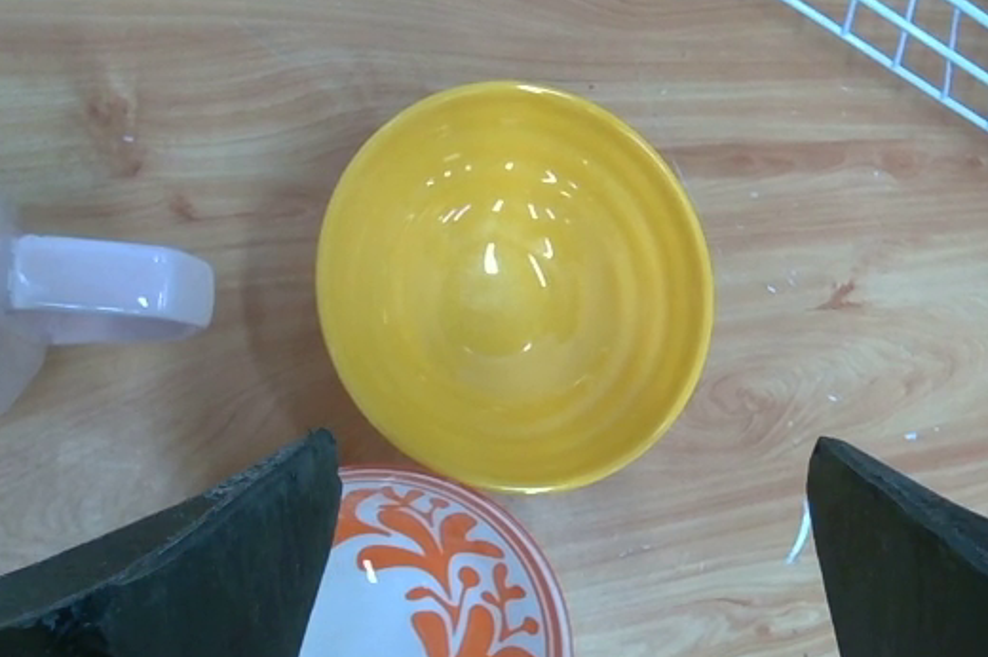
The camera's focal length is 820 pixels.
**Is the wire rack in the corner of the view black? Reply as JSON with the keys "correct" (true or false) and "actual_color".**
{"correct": false, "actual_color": "white"}

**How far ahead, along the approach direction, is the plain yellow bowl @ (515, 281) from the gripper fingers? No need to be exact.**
12 centimetres.

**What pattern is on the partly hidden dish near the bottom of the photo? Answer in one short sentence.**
It has an orange leafy, plant-like design on a white background.

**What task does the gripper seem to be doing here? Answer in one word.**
Grasping

